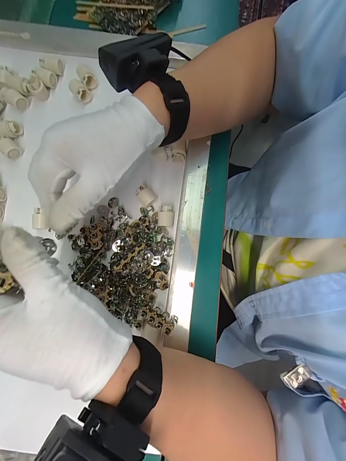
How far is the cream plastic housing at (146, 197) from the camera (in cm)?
26.0
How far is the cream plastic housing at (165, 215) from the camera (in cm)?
25.5
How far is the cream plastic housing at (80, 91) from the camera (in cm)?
28.2
